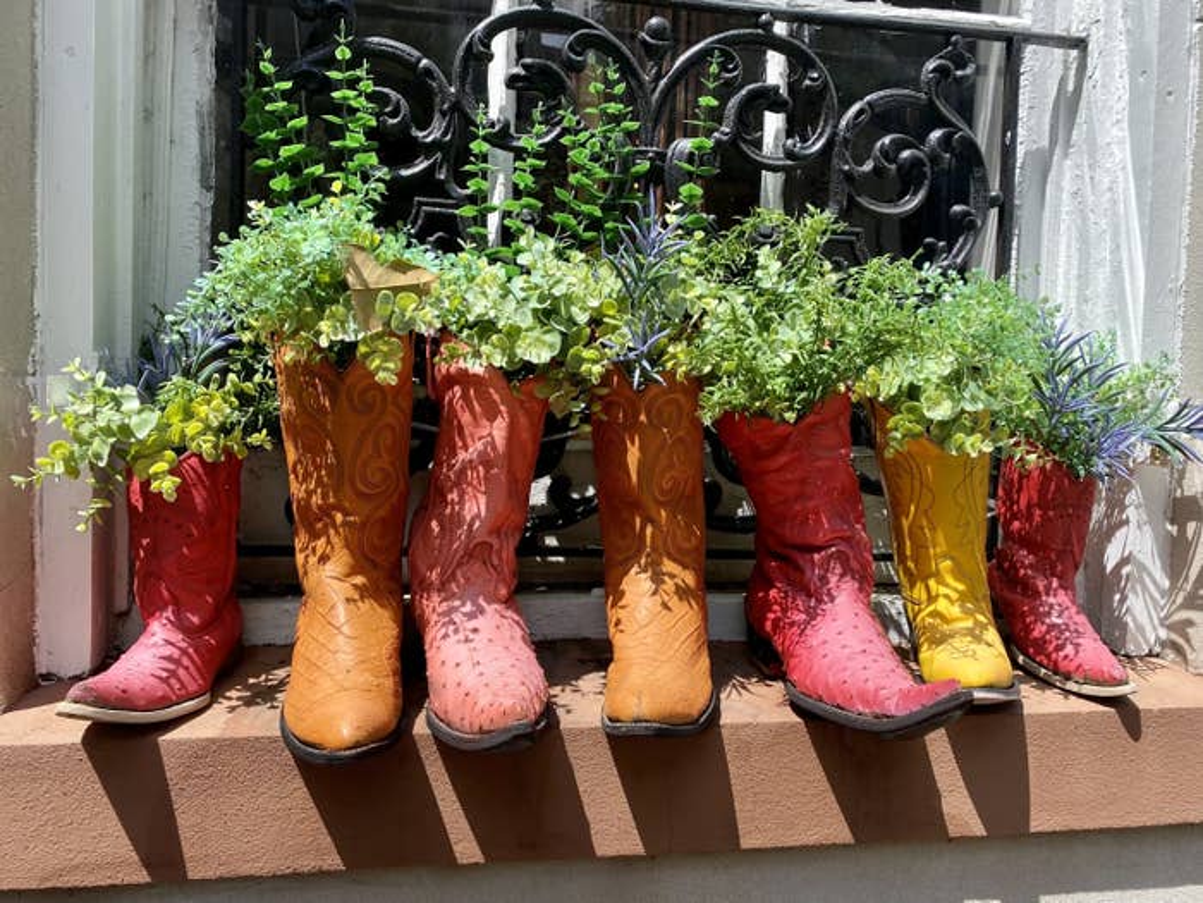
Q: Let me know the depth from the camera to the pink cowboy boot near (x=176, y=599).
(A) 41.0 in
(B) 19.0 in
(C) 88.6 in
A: (A)
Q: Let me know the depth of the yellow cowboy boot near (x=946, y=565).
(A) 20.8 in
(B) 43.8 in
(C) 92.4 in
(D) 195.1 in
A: (B)
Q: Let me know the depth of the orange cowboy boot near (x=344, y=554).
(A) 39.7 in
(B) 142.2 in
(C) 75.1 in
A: (A)
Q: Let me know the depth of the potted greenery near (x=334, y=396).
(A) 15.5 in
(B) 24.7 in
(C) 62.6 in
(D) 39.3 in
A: (D)
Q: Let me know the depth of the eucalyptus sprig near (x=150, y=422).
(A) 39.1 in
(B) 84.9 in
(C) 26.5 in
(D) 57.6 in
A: (A)
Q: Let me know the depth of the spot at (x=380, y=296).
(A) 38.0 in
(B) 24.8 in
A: (A)
